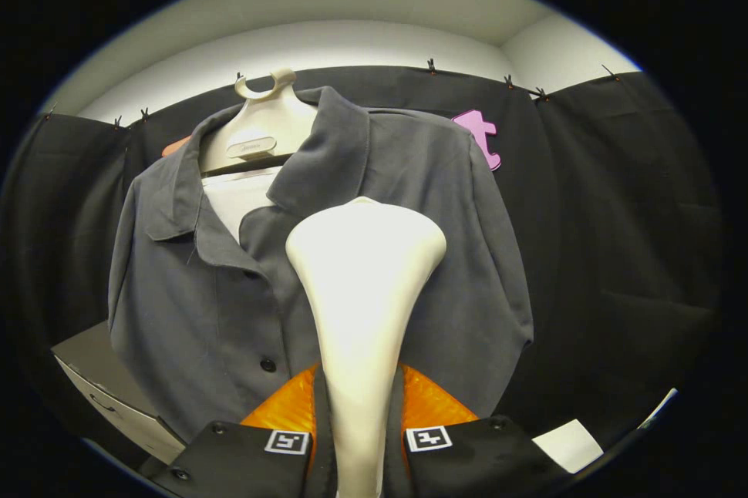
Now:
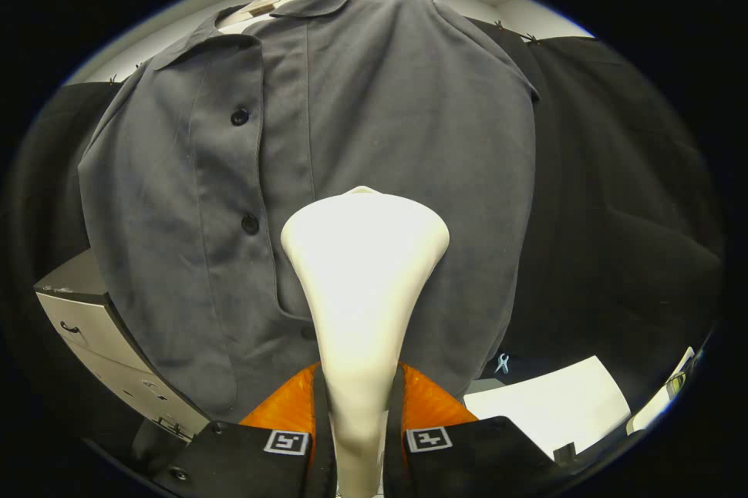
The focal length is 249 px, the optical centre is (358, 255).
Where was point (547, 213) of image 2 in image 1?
[545, 298]
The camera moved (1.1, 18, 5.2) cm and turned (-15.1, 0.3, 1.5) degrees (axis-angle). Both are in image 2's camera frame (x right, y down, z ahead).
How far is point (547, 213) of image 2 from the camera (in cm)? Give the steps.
Same point in image 1: (545, 298)
Lens distortion: too large to triangulate
Depth by eye ≈ 83.8 cm
